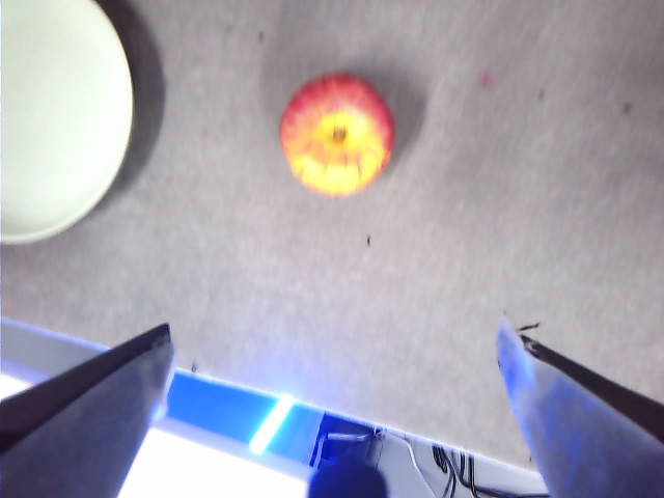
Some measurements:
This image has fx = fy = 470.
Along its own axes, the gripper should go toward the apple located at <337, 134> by 0.0 inches left and 1.4 inches up.
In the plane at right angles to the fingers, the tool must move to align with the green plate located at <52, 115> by 8.6 inches left and 1.4 inches up.
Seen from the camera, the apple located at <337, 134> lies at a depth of 10.7 inches.
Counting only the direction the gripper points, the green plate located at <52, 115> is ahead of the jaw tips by 10.1 inches.
